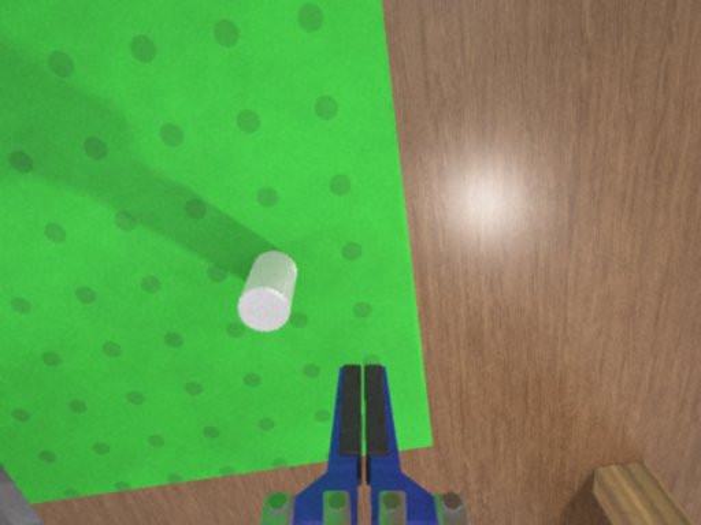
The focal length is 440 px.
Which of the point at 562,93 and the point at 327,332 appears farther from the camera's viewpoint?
the point at 562,93

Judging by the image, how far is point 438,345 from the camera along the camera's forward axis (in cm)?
127.5

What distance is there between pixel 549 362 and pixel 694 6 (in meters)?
0.938

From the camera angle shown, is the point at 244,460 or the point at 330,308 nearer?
the point at 330,308

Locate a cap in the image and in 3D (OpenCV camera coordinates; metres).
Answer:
[269, 291], at (-0.028, 0.010, 0.149)

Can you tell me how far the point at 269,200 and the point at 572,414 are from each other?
5.038 feet

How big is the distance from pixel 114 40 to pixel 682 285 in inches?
57.89

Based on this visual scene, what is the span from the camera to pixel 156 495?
1.503 meters

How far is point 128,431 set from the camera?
214 mm

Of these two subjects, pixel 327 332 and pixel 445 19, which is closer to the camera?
pixel 327 332

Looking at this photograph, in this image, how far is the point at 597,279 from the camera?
1.199 metres

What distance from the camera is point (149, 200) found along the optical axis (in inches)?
6.52

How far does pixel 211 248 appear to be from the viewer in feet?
0.573

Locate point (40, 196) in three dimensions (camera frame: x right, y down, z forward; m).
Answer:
(-0.116, -0.025, 0.164)

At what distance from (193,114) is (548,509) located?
1.899 metres

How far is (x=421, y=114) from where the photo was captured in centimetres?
100.0

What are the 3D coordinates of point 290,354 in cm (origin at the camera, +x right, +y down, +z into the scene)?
(-2.7, 4.2, 19.8)

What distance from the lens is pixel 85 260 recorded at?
175mm
